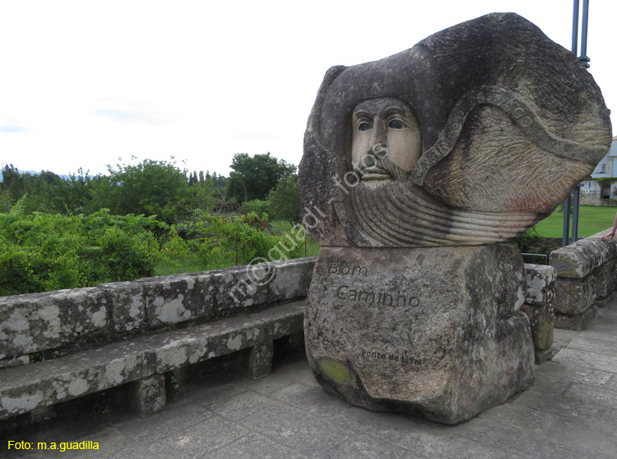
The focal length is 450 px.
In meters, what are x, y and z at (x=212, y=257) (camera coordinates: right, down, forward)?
(-1.37, 0.40, 6.45)

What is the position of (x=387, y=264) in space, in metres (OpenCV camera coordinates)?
(0.52, 0.23, 3.01)

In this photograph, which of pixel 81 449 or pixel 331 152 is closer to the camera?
pixel 81 449

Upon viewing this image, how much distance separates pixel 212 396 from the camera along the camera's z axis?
319 centimetres

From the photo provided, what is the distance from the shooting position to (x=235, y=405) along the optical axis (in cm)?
305

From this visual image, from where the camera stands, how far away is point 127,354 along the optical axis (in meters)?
2.80

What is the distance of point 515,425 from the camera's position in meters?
2.74

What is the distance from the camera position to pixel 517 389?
3.18 metres

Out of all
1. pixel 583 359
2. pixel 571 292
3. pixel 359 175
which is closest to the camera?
pixel 359 175

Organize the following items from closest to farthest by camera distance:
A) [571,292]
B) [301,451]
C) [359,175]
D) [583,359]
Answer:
[301,451] < [359,175] < [583,359] < [571,292]

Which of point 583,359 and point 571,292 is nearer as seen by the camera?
point 583,359

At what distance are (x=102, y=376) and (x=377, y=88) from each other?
2.52 m

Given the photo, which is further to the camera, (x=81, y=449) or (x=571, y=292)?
(x=571, y=292)

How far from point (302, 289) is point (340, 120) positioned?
161 cm

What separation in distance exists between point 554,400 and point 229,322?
238 cm

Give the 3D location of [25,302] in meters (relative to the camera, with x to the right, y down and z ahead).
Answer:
(-1.64, 0.42, 2.60)

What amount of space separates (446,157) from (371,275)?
898 millimetres

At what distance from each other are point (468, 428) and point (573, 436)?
1.93 ft

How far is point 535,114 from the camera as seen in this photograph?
2.71 metres

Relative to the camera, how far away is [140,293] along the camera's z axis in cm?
309

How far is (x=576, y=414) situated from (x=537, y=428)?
0.40m

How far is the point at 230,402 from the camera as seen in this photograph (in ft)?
10.1

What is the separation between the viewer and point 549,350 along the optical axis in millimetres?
3975
